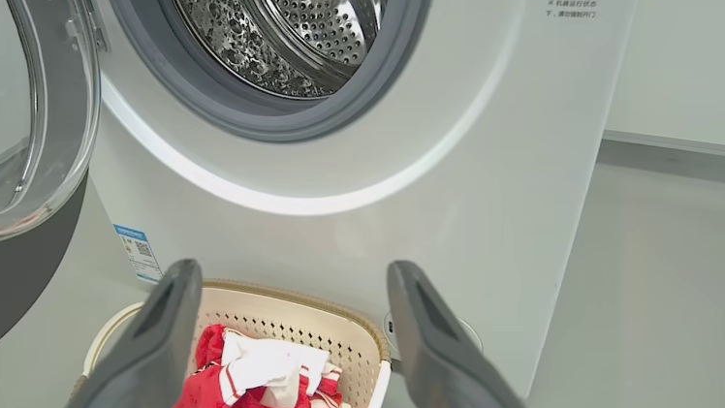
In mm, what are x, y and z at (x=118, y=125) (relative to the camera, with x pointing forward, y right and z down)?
(514, -278, -92)

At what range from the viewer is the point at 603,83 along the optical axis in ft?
1.088

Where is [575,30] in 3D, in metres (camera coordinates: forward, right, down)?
(0.319, 0.125, -0.104)

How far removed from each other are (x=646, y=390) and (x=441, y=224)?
0.339 metres

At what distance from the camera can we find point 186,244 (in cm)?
59.0

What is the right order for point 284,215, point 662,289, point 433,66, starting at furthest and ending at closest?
1. point 662,289
2. point 284,215
3. point 433,66

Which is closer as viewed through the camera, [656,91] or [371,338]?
[371,338]

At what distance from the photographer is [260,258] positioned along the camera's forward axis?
1.791ft

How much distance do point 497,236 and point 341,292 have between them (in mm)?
184

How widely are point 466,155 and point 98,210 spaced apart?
31.81 inches

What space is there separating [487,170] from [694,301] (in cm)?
46.9

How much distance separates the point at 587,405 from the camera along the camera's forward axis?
55.6cm

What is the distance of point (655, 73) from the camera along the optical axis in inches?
33.17

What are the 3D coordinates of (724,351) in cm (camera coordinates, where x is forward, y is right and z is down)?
(61.9, 41.6, 17.2)

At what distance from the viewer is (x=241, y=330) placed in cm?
54.7

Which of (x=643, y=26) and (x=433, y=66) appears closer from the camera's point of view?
(x=433, y=66)

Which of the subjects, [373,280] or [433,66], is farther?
[373,280]

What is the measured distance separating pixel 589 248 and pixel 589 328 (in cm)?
16.3

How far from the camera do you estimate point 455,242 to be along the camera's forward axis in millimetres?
439

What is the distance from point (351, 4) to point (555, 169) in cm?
46.3

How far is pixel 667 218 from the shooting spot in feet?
2.752

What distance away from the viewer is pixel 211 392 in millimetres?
398

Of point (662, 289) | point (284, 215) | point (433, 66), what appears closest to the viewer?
point (433, 66)
